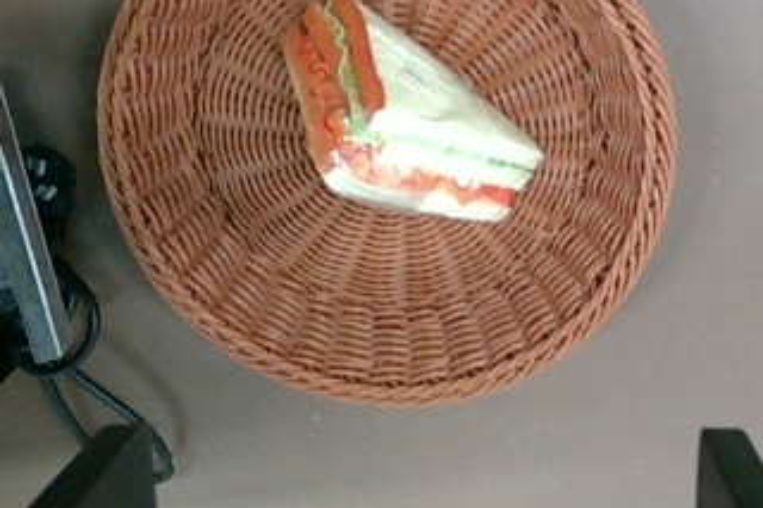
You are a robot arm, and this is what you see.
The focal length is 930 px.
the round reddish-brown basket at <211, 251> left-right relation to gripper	Left
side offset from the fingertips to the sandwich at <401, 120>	Left by 0.029 m
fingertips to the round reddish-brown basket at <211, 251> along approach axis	0.347 m
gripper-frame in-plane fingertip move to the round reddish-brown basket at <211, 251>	Left by 0.149 m; down by 0.066 m
